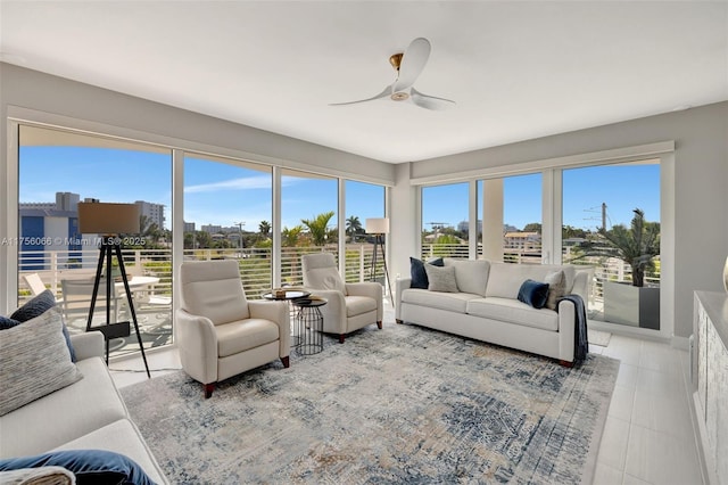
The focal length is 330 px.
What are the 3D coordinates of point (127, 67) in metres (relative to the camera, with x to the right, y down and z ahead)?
(-1.93, -1.43, 2.71)

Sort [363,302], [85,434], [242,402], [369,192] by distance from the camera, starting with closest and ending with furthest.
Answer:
[85,434], [242,402], [363,302], [369,192]

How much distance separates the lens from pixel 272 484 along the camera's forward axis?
1.69 metres

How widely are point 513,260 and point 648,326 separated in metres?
1.76

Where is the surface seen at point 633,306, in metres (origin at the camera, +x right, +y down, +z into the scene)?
(3.34, 0.80, 4.11)

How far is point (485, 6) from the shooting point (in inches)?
77.4

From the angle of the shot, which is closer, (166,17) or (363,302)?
(166,17)

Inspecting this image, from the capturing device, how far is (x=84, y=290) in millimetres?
3201

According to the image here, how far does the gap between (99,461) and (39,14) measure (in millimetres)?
2660

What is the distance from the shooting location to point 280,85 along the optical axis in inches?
120

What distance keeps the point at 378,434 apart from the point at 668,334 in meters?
3.83

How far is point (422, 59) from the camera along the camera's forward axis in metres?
2.12

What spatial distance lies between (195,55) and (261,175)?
6.77ft

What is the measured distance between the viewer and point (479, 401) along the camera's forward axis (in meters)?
2.51

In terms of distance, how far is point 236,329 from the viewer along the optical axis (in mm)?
2840

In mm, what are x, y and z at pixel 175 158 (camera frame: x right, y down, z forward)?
(-2088, -927, 3668)

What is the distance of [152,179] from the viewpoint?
3.58 m

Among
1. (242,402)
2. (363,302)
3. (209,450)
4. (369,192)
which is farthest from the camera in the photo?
(369,192)

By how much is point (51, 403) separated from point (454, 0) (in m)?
2.94

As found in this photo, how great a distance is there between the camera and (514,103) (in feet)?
11.2

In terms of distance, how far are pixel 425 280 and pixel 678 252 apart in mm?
2835

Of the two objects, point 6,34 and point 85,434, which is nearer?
point 85,434

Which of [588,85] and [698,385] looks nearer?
[698,385]
